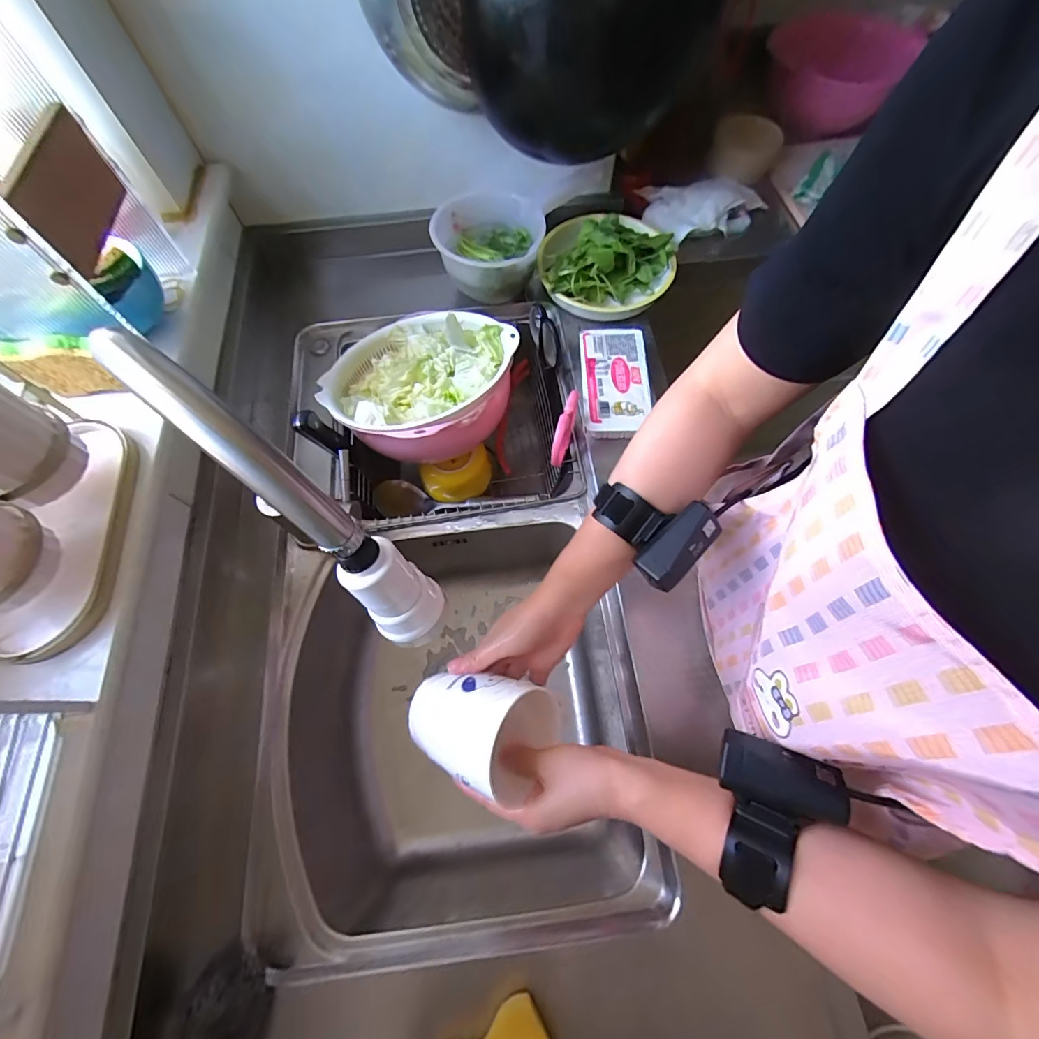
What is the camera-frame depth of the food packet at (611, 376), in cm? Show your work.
Edge pixels: (614, 328), (618, 436)
Physical span across the view ≈ 14.2 cm
Span in pixels = √((618 − 614)² + (436 − 328)²) = 108 px
Focal length ≈ 450 px
Distance = focal length × physical span ÷ span in pixels = 450 × 14.2 ÷ 108 = 59.2 cm
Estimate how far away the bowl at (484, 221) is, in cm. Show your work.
Edge pixels: (429, 232), (545, 232)
Physical span across the view ≈ 16.9 cm
Span in pixels = 545 − 429 = 116 px
Distance = focal length × physical span ÷ span in pixels = 450 × 16.9 ÷ 116 = 65.6 cm
